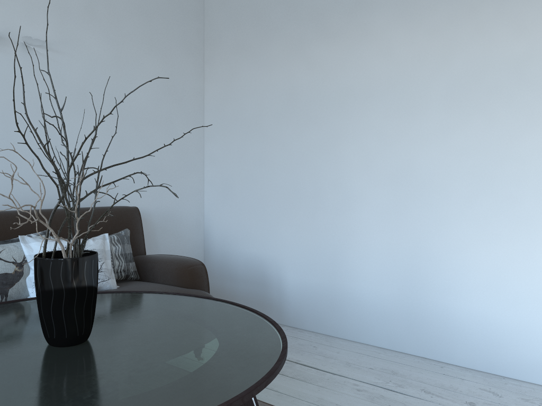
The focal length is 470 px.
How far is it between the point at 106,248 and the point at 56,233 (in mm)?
286

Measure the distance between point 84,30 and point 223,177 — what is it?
52.7 inches

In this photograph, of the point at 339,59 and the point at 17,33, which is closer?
the point at 17,33

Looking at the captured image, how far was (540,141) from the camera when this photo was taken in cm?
228

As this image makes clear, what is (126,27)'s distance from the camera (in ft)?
9.94

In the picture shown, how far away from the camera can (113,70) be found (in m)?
2.97

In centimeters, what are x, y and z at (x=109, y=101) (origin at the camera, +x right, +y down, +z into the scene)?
(-102, -70, 296)

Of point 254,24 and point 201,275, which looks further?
point 254,24

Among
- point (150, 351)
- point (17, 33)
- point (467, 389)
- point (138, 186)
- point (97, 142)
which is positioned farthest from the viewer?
point (138, 186)

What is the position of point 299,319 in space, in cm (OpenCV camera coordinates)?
(19, 73, 318)

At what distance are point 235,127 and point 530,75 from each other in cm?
191

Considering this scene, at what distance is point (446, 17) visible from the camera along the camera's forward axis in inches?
98.9

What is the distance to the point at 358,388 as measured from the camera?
2263mm

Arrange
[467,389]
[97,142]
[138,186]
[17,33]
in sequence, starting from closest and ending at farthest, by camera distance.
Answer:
[467,389] → [17,33] → [97,142] → [138,186]

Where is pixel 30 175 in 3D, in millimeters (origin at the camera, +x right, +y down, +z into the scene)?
(-1323, -198, 2587)

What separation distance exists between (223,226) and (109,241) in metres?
1.16

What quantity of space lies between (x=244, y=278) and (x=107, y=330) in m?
1.94

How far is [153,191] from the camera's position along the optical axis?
327 cm

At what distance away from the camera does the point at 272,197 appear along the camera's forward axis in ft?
10.7

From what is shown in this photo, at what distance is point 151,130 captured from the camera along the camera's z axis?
10.6ft

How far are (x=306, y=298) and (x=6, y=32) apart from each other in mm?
2323

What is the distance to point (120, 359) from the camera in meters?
1.30

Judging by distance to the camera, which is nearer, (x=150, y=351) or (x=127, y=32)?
(x=150, y=351)
